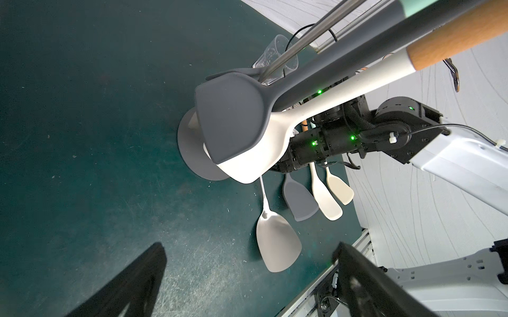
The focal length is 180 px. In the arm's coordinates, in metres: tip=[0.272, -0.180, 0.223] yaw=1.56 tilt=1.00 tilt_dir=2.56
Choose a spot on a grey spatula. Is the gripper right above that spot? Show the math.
Grey spatula: pixel (231, 124)
Spot straight below the gripper: (155, 230)
Error right in the image ≈ 0.032 m
Error up in the image ≈ 0.109 m
Image right, in the arm's axes = (cos(yaw), sin(yaw)) = (cos(1.56), sin(1.56)) = (0.011, 1.000)
Image up, in the arm's axes = (-sin(yaw), cos(yaw)) = (-1.000, 0.011)
Move = error right * image right + error up * image up = 0.032 * (0.011, 1.000) + 0.109 * (-1.000, 0.011) = (-0.109, 0.033) m
New position = tip + move = (0.272, -0.180) + (-0.109, 0.033) = (0.163, -0.147) m
Length of the move = sqrt((-0.109)^2 + 0.033^2) = 0.114 m
Lined up (within 0.02 m)? 0.114 >= 0.02, so no
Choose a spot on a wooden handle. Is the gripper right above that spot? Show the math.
Wooden handle: pixel (455, 36)
Spot straight below the gripper: (155, 230)
Error right in the image ≈ 0.068 m
Error up in the image ≈ 0.105 m
Image right, in the arm's axes = (cos(yaw), sin(yaw)) = (cos(1.56), sin(1.56)) = (0.011, 1.000)
Image up, in the arm's axes = (-sin(yaw), cos(yaw)) = (-1.000, 0.011)
Move = error right * image right + error up * image up = 0.068 * (0.011, 1.000) + 0.105 * (-1.000, 0.011) = (-0.104, 0.069) m
New position = tip + move = (0.272, -0.180) + (-0.104, 0.069) = (0.168, -0.111) m
Length of the move = sqrt((-0.104)^2 + 0.069^2) = 0.125 m
Lined up (within 0.02 m)? 0.125 >= 0.02, so no
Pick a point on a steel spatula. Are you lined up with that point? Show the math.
Steel spatula: pixel (277, 241)
Spot straight below the gripper: (155, 230)
Error right in the image ≈ 0.224 m
Error up in the image ≈ -0.031 m
Image right, in the arm's axes = (cos(yaw), sin(yaw)) = (cos(1.56), sin(1.56)) = (0.011, 1.000)
Image up, in the arm's axes = (-sin(yaw), cos(yaw)) = (-1.000, 0.011)
Move = error right * image right + error up * image up = 0.224 * (0.011, 1.000) + (-0.031) * (-1.000, 0.011) = (0.033, 0.224) m
New position = tip + move = (0.272, -0.180) + (0.033, 0.224) = (0.305, 0.044) m
Length of the move = sqrt(0.033^2 + 0.224^2) = 0.226 m
Lined up (within 0.02 m)? 0.226 >= 0.02, so no
